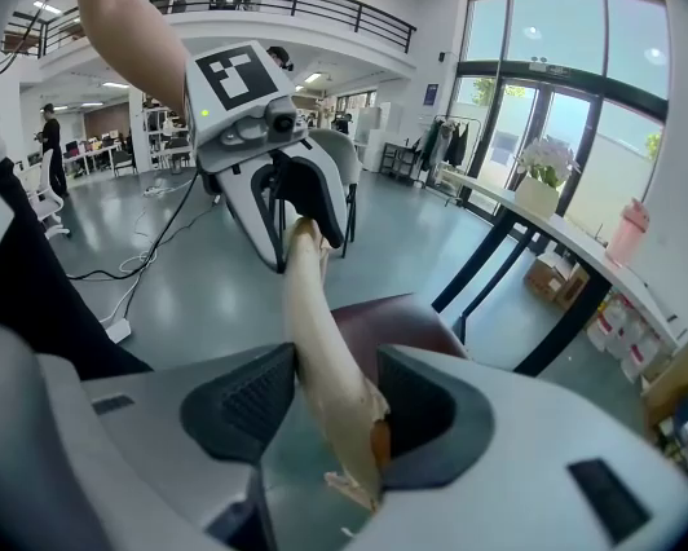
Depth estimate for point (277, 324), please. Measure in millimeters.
I'd say 908 millimeters.
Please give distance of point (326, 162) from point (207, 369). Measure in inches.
Around 7.3 inches.
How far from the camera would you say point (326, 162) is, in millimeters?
The camera is 170 millimeters from point (326, 162).
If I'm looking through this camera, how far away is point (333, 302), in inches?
Approximately 42.8 inches.
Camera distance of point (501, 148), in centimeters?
The depth is 232.6 centimeters.
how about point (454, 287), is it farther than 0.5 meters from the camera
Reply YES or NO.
YES
